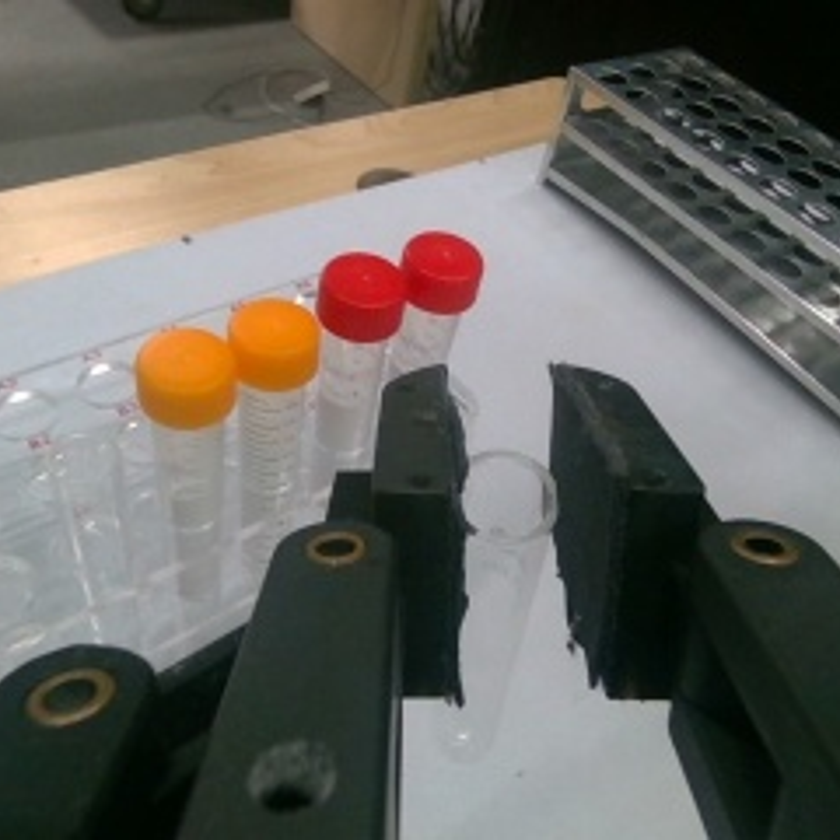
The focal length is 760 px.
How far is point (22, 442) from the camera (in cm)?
20.0
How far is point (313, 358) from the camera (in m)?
0.175
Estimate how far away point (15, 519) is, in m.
0.185
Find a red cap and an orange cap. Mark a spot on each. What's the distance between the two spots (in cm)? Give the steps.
Red cap: pixel (365, 288), depth ≈ 17.7 cm
Orange cap: pixel (183, 362), depth ≈ 15.8 cm
Offset across the image ≈ 4.1 cm
Depth offset = 17.7 − 15.8 = 1.9 cm
Straight-line distance = √(offset across the image² + depth offset²) = √(4.1² + 1.9²) = 4.5 cm
